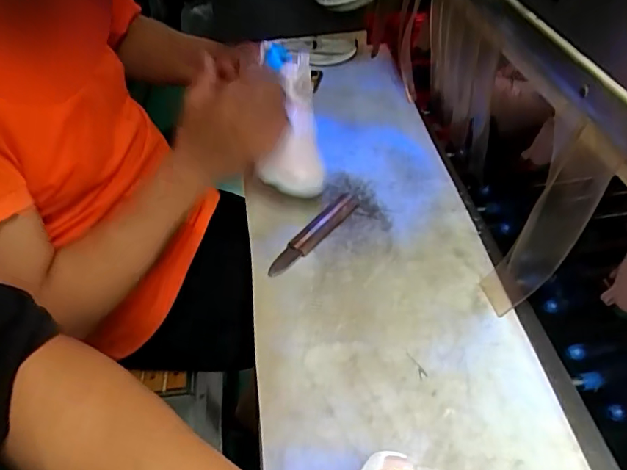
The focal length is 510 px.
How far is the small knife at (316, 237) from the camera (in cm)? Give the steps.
Edges: (268, 276), (355, 195)
True size across the line of sight ≈ 14.6 cm
Size in the image = √((355 - 268)² + (276 - 195)²) = 119 px
Distance from the camera = focal length · true size / size in the image = 510 · 14.6 / 119 = 62.6 cm
